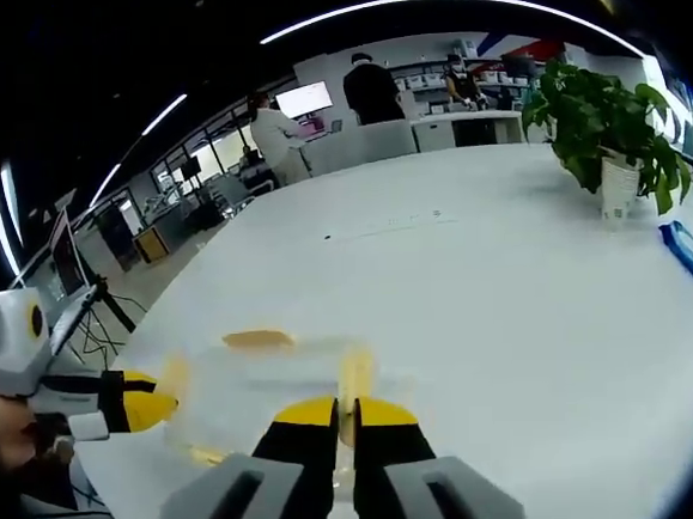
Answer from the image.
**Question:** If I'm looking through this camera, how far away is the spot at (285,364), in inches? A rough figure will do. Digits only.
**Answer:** 10

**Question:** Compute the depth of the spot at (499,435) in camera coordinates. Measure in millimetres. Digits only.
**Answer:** 128

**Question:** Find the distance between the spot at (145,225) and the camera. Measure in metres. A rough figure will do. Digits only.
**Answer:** 3.89

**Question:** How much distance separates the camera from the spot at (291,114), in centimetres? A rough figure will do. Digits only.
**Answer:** 228

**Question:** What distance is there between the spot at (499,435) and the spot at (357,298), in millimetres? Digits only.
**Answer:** 227

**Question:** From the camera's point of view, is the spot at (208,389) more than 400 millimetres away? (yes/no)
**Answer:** no

